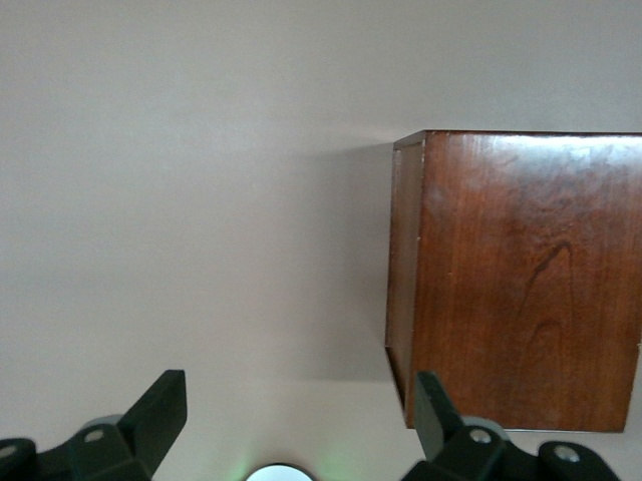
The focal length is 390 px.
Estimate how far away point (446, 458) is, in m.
0.089
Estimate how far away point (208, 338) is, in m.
0.672
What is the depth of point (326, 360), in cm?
67.4
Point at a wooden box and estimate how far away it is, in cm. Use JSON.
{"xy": [516, 281], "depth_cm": 42.2}
